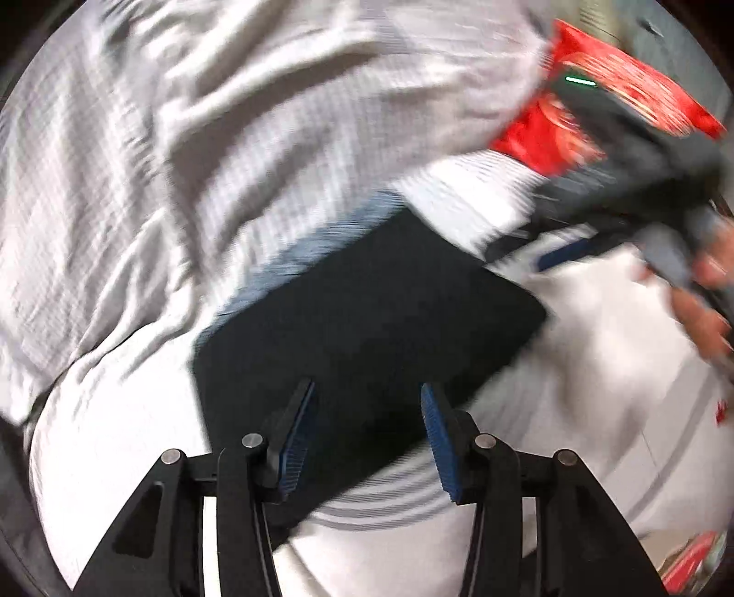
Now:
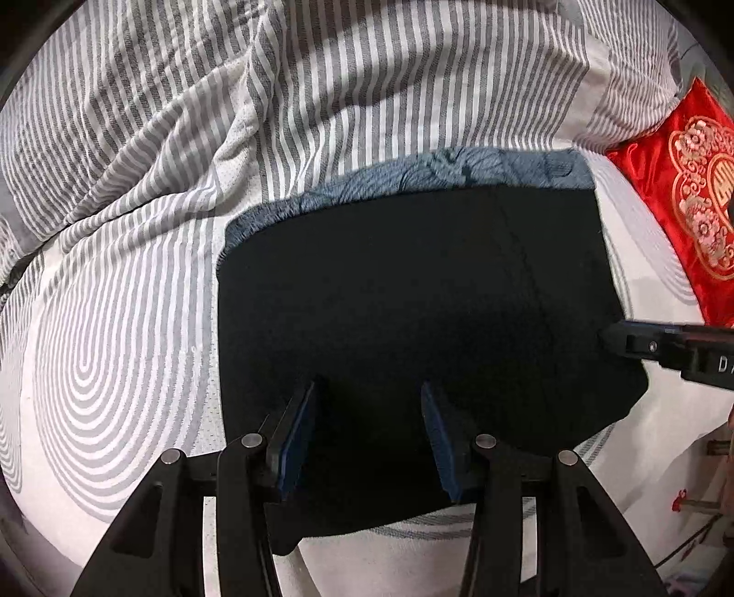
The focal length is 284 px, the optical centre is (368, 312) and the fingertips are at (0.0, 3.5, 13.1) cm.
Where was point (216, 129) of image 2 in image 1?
[163, 269]
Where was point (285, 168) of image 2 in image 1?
[218, 284]
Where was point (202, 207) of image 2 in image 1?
[174, 328]
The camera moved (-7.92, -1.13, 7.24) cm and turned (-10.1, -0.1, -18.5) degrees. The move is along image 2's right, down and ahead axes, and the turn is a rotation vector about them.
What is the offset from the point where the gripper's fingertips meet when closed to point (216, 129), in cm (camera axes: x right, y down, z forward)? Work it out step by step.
In image 1: (163, 269)
Lens distortion: too large to triangulate
Depth ≈ 20.3 cm
Right of the camera ≈ -14.7 cm
Down from the camera ≈ -17.7 cm
From the fingertips = (right, down, depth) − fingertips = (-14.7, -17.7, 20.3) − (0.0, 3.5, 13.1) = (-14.7, -21.2, 7.2) cm
Would closing now pinch that exact spot? no
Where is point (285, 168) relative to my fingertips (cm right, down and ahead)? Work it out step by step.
In image 1: (218, 284)
Lens distortion: too large to triangulate
Depth ≈ 23.9 cm
Right of the camera ≈ -7.9 cm
Down from the camera ≈ -13.8 cm
From the fingertips = (right, down, depth) − fingertips = (-7.9, -13.8, 23.9) − (0.0, 3.5, 13.1) = (-7.9, -17.3, 10.8) cm
Would closing now pinch that exact spot? no
